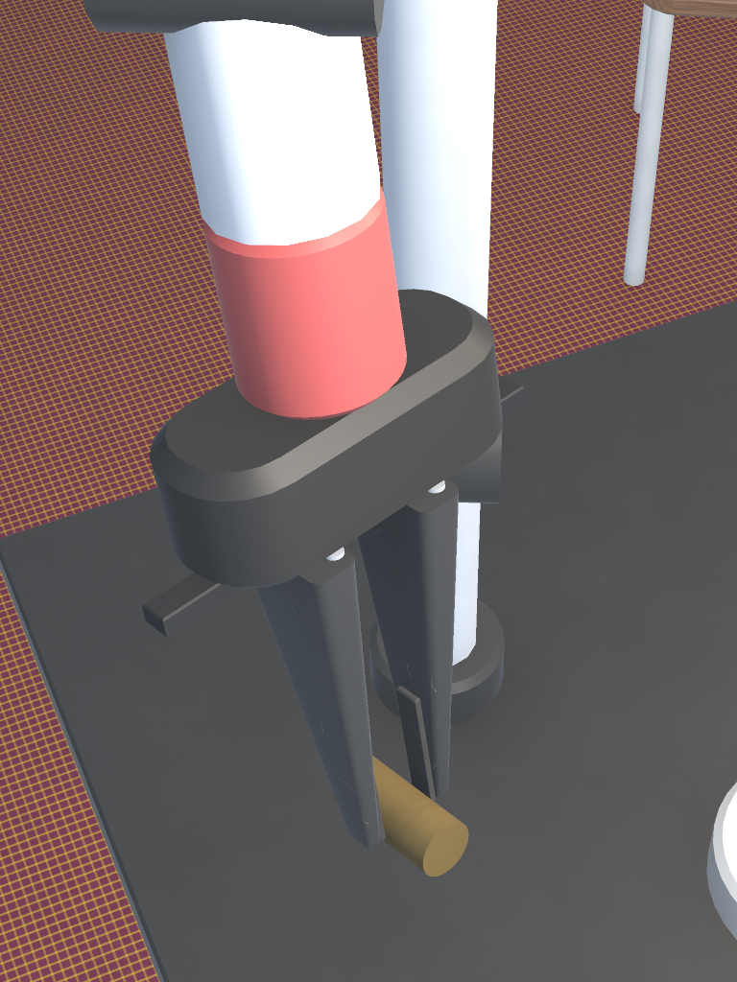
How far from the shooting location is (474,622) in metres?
0.968

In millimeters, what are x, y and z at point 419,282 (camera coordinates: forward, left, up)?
(742, -20, 81)

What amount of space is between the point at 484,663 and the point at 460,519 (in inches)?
4.48

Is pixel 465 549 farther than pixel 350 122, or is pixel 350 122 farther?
pixel 465 549

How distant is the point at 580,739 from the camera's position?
38.81 inches

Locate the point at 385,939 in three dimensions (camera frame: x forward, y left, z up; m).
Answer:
(0.912, -0.008, -0.215)

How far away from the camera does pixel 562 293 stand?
2.562m

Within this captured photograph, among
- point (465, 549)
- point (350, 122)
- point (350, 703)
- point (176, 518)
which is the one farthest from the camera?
point (465, 549)

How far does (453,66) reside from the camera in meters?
0.639

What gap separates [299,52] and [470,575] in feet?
1.843

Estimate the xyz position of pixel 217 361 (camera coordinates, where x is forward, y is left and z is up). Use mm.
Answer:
(2491, 198, 170)

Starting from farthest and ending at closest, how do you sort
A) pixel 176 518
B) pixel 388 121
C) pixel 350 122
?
1. pixel 388 121
2. pixel 176 518
3. pixel 350 122

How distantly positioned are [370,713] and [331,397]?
1.890 ft

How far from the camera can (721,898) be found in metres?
0.903

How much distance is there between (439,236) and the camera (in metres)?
0.715

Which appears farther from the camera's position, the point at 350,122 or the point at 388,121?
the point at 388,121

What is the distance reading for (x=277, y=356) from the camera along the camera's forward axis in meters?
0.435

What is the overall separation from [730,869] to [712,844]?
0.062 ft

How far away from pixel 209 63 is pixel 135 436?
2.029 meters

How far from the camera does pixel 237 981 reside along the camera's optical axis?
899 millimetres

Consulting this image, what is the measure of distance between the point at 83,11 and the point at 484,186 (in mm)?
2466

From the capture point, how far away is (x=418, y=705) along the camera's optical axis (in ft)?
1.761

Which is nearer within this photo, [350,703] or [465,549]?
[350,703]
